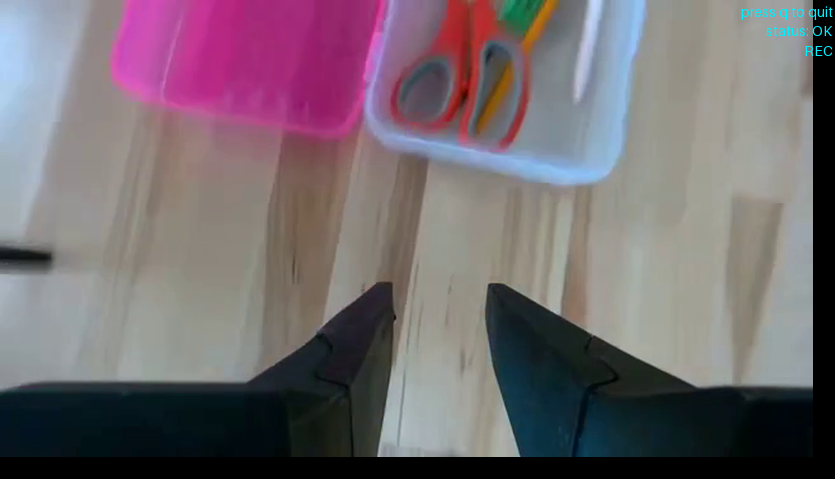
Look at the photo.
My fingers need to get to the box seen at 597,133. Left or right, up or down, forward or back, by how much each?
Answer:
Right by 94 mm, up by 29 mm, forward by 136 mm.
